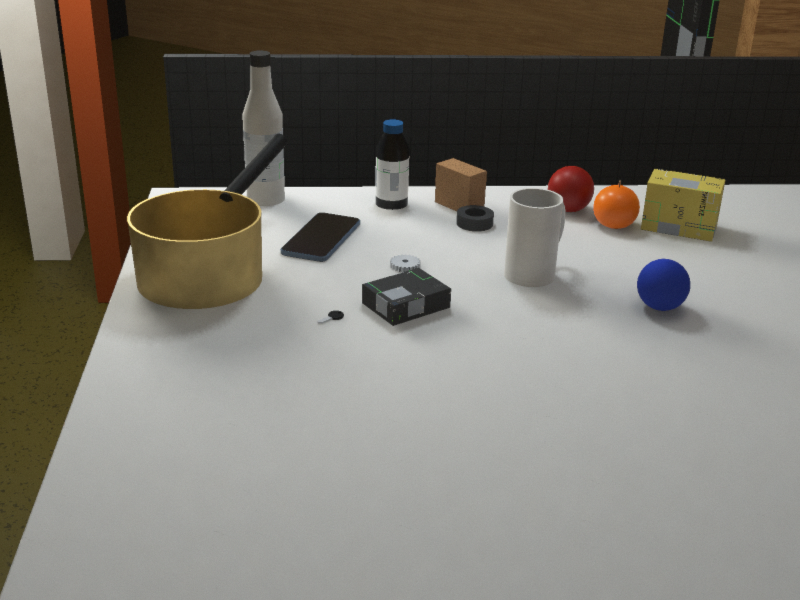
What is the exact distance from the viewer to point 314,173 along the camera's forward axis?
1983 millimetres

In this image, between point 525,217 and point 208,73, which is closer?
point 525,217

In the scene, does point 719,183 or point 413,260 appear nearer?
point 413,260

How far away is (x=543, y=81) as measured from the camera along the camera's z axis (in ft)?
6.332

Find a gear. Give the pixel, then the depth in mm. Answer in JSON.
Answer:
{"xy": [404, 263], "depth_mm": 1404}

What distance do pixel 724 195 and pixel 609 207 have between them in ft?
0.915

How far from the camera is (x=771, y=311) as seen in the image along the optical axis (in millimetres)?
1322

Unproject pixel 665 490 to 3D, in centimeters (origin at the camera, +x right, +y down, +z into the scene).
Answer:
(25.8, 18.5, 99.2)

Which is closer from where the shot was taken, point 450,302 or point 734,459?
point 734,459

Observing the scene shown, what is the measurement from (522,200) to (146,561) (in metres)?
0.719

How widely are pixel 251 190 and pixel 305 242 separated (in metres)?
0.182

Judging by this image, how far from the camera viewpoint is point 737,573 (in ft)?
2.930

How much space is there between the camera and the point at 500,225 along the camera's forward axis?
5.065 feet

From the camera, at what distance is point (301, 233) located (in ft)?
4.860

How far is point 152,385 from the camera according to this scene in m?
1.134

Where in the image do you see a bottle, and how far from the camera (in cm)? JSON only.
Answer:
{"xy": [392, 167], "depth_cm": 155.4}

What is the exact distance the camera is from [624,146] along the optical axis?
6.575 ft

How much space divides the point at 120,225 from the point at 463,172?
148.7 centimetres

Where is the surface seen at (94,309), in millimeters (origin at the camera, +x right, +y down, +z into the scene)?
(-835, 26, 2793)
